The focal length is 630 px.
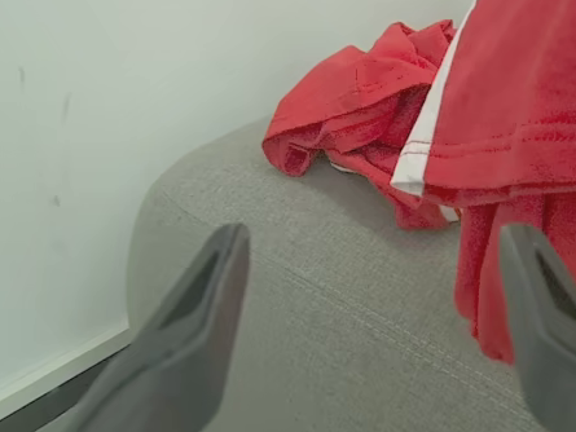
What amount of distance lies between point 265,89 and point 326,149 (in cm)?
32.9

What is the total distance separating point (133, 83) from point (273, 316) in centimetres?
33.1

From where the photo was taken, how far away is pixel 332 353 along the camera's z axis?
42.4 cm

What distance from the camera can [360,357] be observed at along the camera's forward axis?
41.0cm

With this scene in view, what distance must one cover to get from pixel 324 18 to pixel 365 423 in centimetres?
57.3

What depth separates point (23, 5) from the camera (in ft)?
1.84

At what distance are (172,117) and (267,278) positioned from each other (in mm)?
319

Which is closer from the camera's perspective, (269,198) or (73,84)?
(269,198)

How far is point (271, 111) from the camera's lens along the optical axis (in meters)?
0.82

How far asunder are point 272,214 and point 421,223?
0.12 meters

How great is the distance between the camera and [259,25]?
2.473 ft

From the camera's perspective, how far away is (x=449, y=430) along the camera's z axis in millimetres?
370

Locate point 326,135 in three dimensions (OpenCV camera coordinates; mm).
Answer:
(30, -60, 467)

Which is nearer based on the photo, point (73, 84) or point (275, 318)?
point (275, 318)

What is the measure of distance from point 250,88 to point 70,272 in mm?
297

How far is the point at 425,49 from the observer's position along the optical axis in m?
0.49

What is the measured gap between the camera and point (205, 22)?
0.70 m

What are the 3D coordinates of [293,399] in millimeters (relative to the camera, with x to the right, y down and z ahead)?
(5, 131, 450)

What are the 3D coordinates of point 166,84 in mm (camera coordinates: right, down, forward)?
(-127, -141, 695)

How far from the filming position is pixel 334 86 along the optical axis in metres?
0.47
